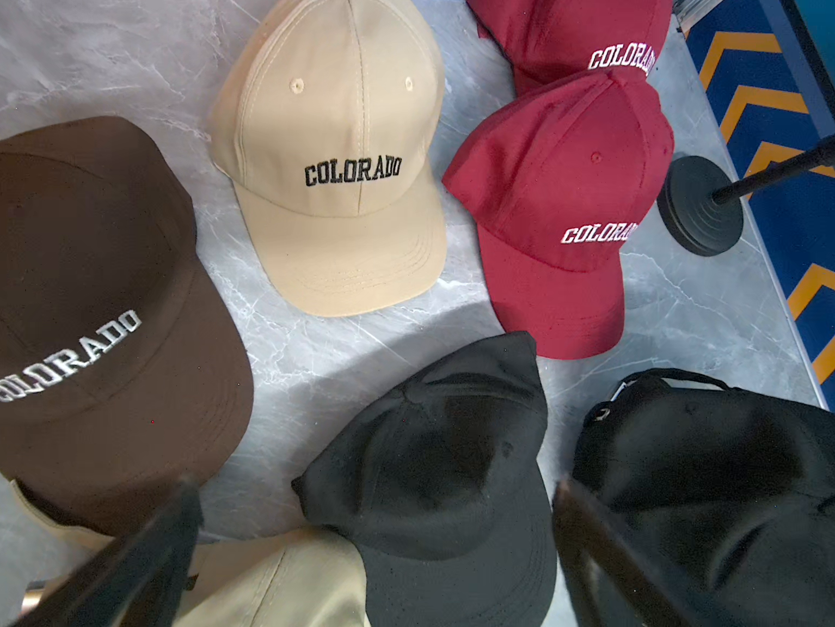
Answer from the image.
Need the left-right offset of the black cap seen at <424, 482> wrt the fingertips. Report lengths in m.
0.028 to the right
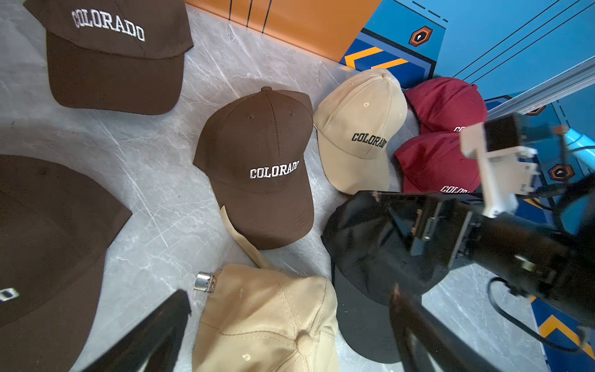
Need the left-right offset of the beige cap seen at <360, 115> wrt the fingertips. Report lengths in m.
0.126 to the right
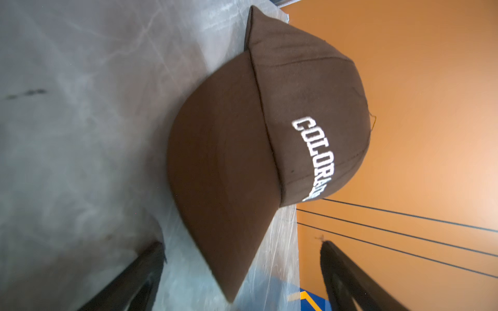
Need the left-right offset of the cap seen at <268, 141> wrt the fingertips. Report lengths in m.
0.019 to the right
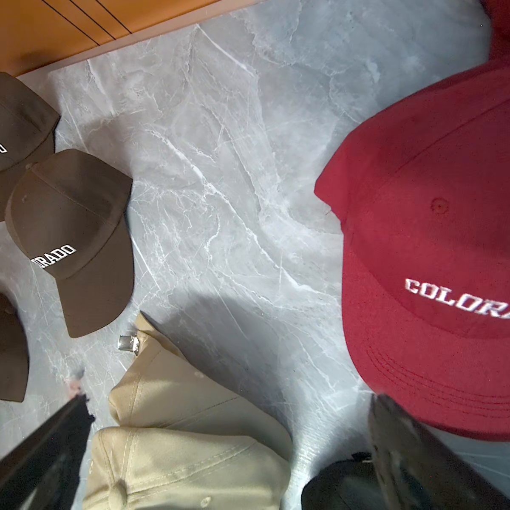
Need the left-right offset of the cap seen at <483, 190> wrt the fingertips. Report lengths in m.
0.124 to the right
